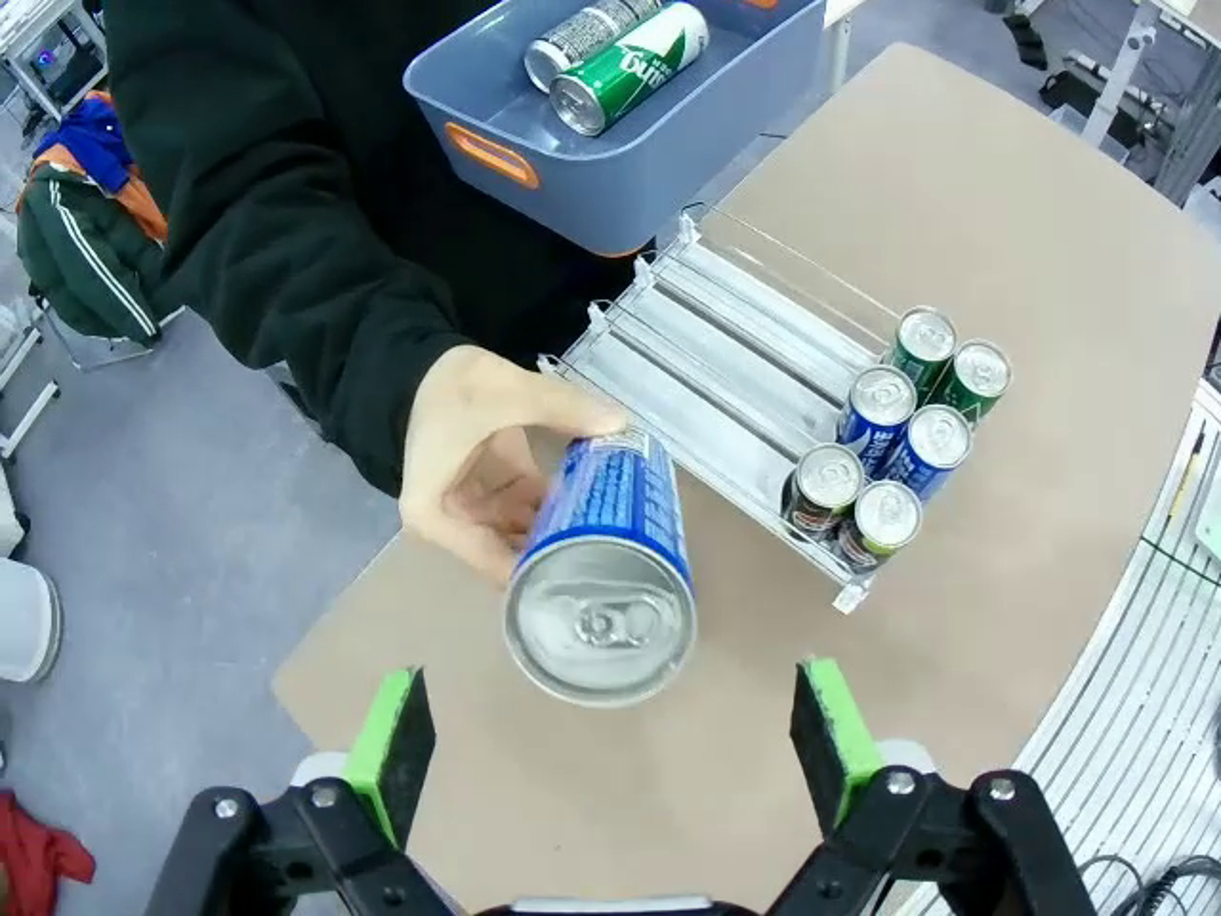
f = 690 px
(1) Compute the depth of the dark can near <825, 485> in camera coordinates.
A: 1782 millimeters
B: 500 millimeters
C: 944 millimeters
Solution: B
(2) I want to know how far the blue bin is from the camera.
A: 375 millimeters
B: 190 millimeters
Solution: A
(3) How much is the width of the dark can near <825, 485>?
A: 35 millimeters
B: 79 millimeters
C: 52 millimeters
Solution: C
(4) What is the depth value of the blue-and-white can near <880, 405>?
A: 497 millimeters
B: 906 millimeters
Solution: A
